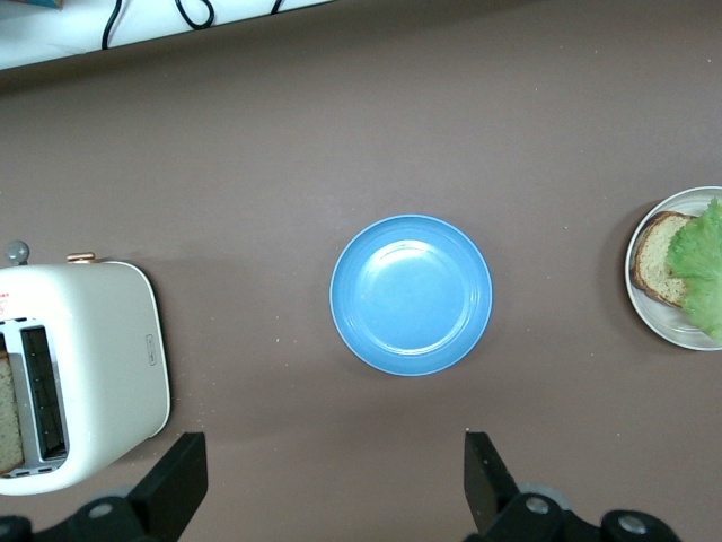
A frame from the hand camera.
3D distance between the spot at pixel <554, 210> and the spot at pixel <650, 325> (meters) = 0.181
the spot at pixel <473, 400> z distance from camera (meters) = 0.561
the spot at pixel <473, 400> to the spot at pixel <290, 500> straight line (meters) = 0.274
